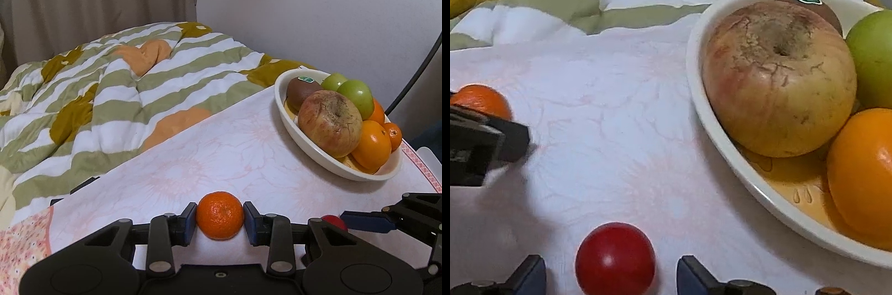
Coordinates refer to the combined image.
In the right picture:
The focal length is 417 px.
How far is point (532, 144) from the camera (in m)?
0.207
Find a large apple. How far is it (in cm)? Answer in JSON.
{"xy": [777, 79], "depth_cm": 15.2}
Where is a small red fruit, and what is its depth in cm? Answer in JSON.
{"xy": [615, 272], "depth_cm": 14.6}
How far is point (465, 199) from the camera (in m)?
0.189
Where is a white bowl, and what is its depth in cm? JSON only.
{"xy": [698, 58], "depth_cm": 19.6}
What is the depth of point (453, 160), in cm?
11.0
